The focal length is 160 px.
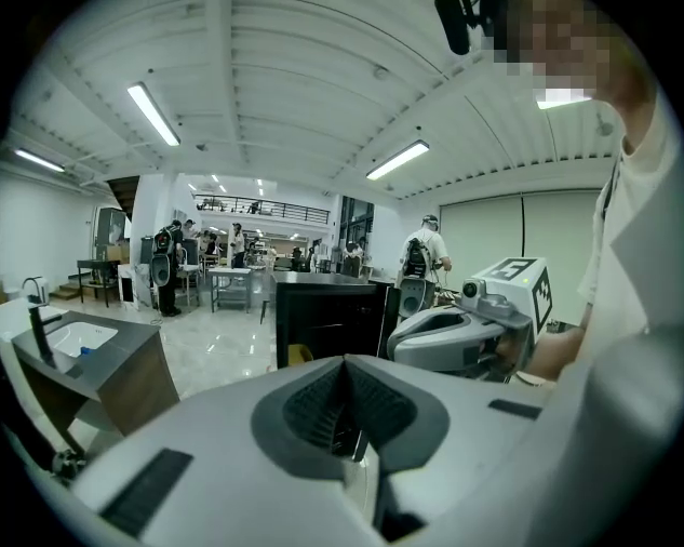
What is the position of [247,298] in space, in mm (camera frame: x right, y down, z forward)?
(-1841, 497, 2928)

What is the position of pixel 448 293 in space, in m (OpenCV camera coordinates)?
(2.000, 0.373, 2.726)

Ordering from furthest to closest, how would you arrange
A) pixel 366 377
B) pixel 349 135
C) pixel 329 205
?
pixel 329 205, pixel 349 135, pixel 366 377

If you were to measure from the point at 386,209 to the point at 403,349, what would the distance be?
489.2 cm

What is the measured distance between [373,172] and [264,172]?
2.246 meters

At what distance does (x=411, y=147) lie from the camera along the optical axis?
1601mm

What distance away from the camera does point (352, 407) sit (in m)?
0.088

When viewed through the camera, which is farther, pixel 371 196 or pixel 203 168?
pixel 371 196

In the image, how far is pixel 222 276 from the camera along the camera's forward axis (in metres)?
2.522

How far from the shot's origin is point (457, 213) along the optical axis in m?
2.851

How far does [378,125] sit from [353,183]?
177.6 cm

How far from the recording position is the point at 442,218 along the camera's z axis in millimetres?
3172

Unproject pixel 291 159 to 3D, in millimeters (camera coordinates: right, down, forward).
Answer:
(-954, -2151, 2642)

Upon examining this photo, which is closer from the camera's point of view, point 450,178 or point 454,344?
point 454,344

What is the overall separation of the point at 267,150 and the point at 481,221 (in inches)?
160.75

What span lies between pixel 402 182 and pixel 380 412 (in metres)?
3.906

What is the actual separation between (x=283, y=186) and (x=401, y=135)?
406.8 centimetres

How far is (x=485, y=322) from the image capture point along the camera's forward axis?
0.127 metres

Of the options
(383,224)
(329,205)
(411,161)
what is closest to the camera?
(411,161)

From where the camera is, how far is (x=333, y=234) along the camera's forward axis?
527.3 cm

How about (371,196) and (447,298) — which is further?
(371,196)

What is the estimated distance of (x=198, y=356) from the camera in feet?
4.361

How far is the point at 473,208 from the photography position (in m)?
2.539
